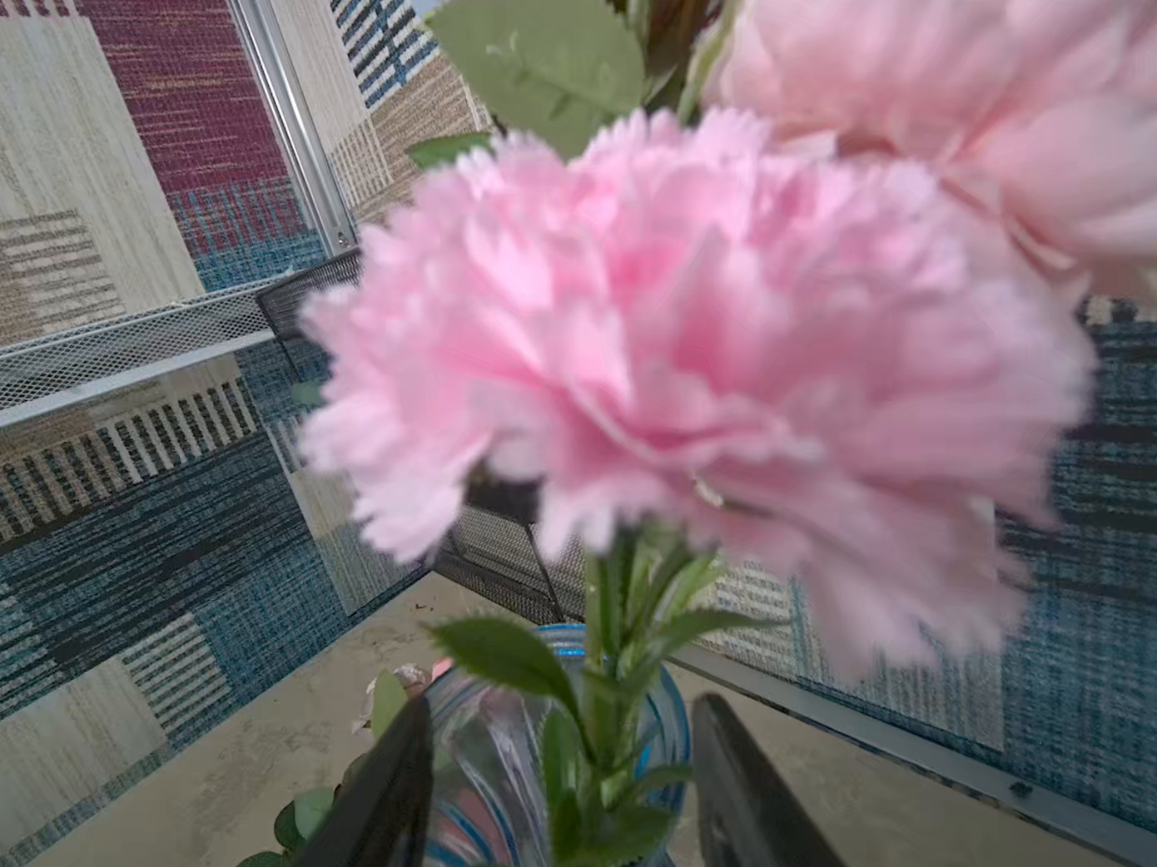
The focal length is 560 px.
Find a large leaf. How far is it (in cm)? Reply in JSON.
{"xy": [542, 47], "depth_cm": 10.6}
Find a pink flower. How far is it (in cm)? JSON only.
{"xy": [1014, 51], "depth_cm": 6.4}
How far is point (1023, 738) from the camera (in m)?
0.341
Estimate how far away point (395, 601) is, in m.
0.713
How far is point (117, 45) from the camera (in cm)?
56.1
